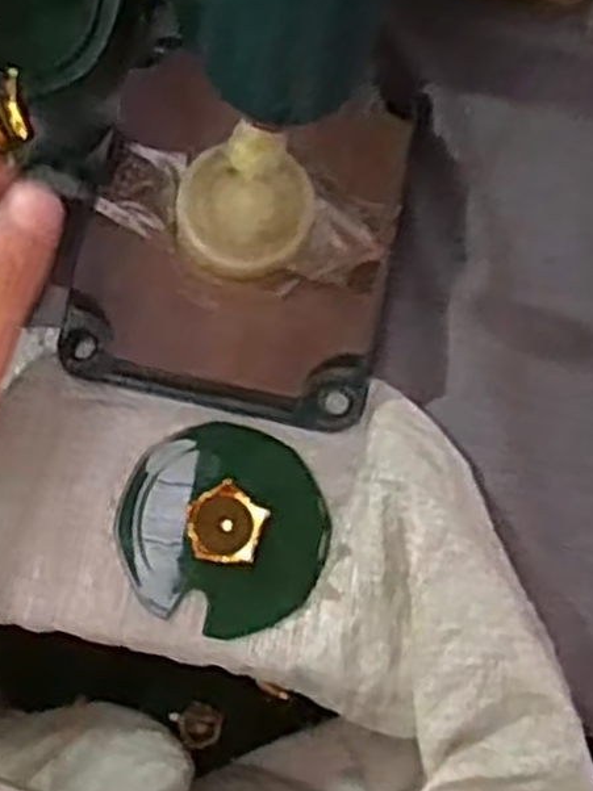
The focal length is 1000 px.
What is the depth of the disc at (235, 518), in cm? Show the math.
Opposite edges: (222, 422), (222, 641)
Actual span ≈ 7.9 cm
Span in the image = 641 - 422 = 219 px
Distance from the camera = focal length · actual span / span in the image = 1000 · 7.9 / 219 = 36.1 cm
